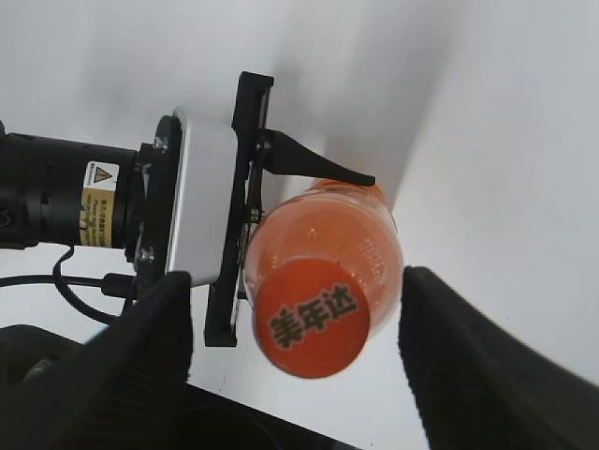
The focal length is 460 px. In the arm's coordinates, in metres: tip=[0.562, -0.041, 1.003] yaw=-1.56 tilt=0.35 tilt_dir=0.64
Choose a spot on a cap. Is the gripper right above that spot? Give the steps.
Cap: at (312, 334)
Where the gripper would land: (297, 304)
Gap right in the image ≈ 0.005 m
Gap up in the image ≈ -0.004 m
Image right, in the arm's axes = (cos(yaw), sin(yaw)) = (cos(-1.56), sin(-1.56)) = (0.011, -1.000)
Image up, in the arm's axes = (-sin(yaw), cos(yaw)) = (1.000, 0.011)
Move = gap right × image right + gap up × image up = 0.005 × (0.011, -1.000) + (-0.004) × (1.000, 0.011) = (-0.004, -0.005) m
Target = tip + move = (0.562, -0.041) + (-0.004, -0.005) = (0.558, -0.046) m
Length of the move = √((-0.004)² + (-0.005)²) = 0.006 m
Lined up (within 0.02 m)? 0.006 < 0.02, so yes
